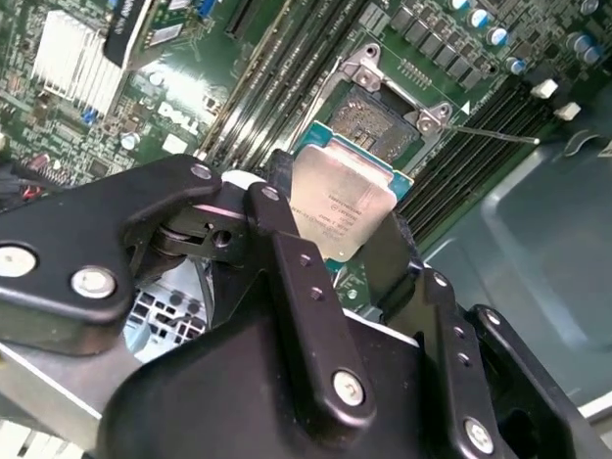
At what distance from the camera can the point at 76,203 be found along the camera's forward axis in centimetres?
7.4

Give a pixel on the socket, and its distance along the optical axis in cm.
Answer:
(380, 116), 23.1 cm

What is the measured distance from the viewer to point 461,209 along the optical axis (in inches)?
10.41

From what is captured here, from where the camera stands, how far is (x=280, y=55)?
21.4 centimetres

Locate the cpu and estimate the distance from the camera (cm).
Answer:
(340, 196), 14.7 cm

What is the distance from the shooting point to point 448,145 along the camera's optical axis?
0.241 m

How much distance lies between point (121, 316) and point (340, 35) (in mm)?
194

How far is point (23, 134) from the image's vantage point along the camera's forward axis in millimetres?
247

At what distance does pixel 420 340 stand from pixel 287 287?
0.041m

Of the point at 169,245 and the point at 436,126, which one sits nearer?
the point at 169,245

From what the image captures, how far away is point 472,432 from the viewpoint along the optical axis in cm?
6.6

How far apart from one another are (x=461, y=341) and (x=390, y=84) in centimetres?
16.8

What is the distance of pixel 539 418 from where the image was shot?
0.088 m

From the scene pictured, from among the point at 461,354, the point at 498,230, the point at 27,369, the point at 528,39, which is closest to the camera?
the point at 27,369

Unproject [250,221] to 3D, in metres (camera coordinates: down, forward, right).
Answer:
(-0.002, 0.101, -0.014)

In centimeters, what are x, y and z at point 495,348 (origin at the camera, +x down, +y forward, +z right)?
(3.2, 10.4, 5.1)

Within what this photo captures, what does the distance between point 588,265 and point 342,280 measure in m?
0.164

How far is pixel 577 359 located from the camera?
15.8cm

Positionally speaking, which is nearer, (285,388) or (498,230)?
(285,388)
